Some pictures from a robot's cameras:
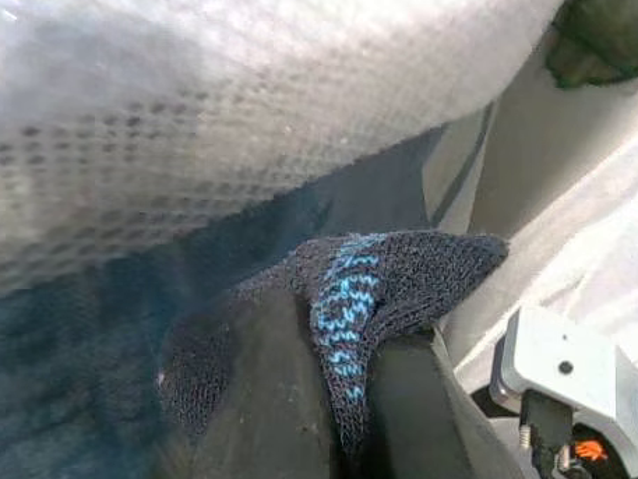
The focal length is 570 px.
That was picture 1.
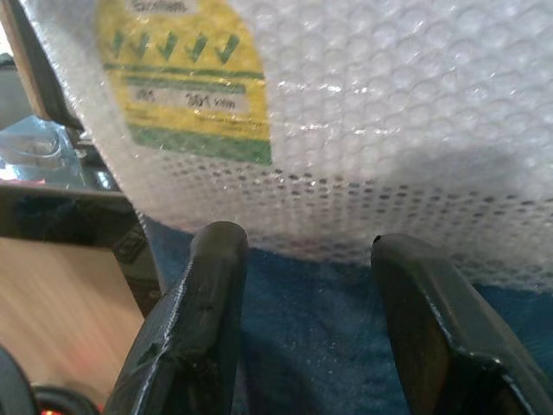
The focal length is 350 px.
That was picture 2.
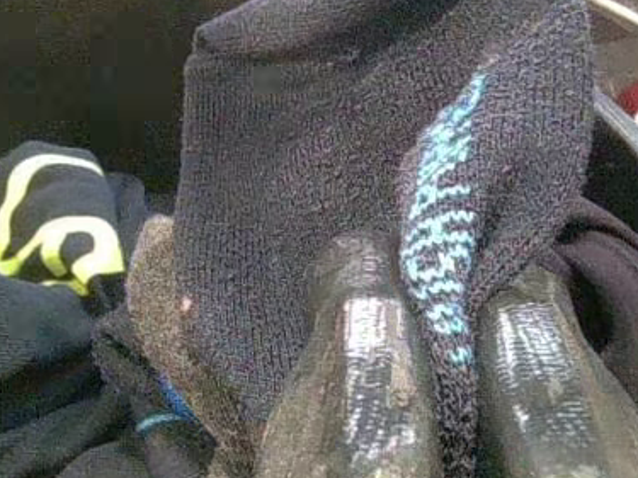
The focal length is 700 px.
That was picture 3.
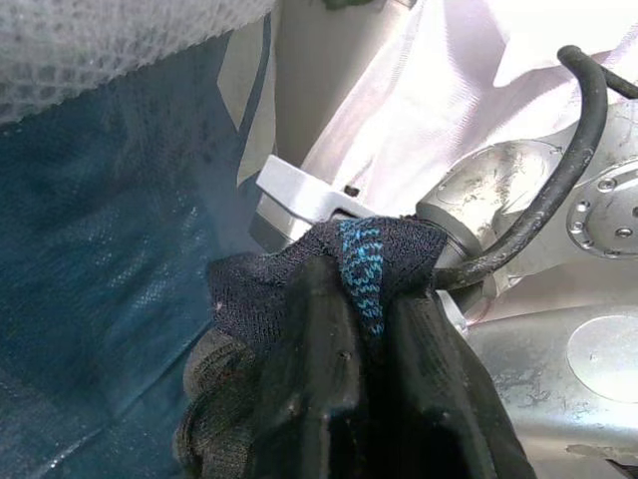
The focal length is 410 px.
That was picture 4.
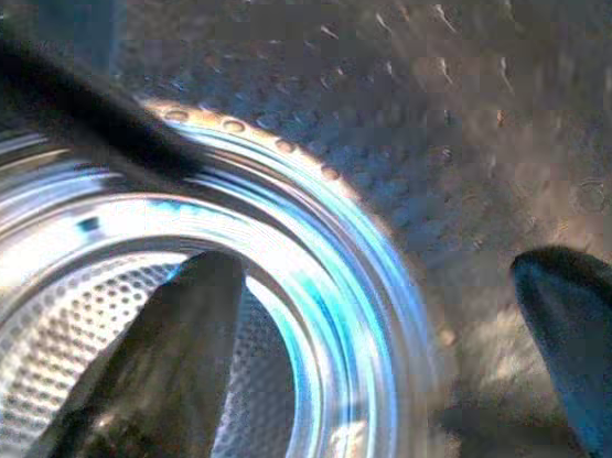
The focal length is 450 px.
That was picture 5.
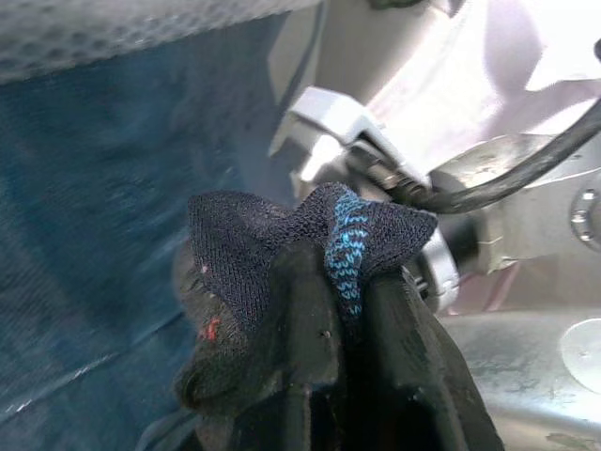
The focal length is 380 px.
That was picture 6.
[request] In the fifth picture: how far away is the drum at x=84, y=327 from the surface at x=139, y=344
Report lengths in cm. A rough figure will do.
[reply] 44
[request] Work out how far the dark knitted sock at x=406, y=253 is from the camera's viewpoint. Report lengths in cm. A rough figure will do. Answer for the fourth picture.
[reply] 8
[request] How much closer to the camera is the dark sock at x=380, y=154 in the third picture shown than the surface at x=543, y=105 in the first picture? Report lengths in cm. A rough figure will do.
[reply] 39
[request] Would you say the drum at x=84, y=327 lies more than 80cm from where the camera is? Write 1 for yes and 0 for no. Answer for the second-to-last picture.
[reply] 0
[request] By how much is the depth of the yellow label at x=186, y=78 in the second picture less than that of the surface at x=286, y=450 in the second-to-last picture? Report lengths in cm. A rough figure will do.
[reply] 34
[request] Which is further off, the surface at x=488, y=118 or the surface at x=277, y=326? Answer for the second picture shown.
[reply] surface at x=277, y=326
